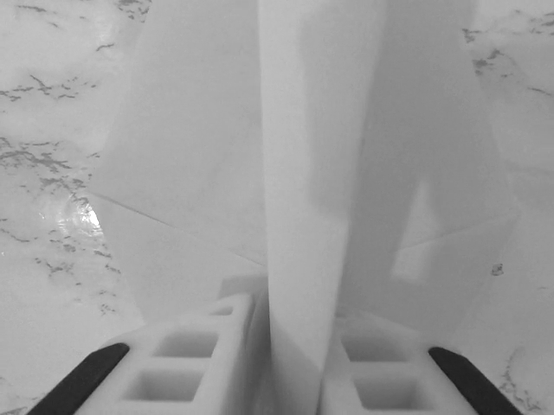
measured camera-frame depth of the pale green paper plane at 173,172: 9.0 centimetres
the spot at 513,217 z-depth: 9.0 centimetres
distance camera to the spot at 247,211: 9.0 centimetres
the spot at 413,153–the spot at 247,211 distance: 4.6 centimetres
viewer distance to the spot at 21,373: 9.6 centimetres
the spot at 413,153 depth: 8.8 centimetres
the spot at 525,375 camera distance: 9.4 centimetres
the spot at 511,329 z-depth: 9.3 centimetres
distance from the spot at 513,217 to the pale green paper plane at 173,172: 9.1 centimetres
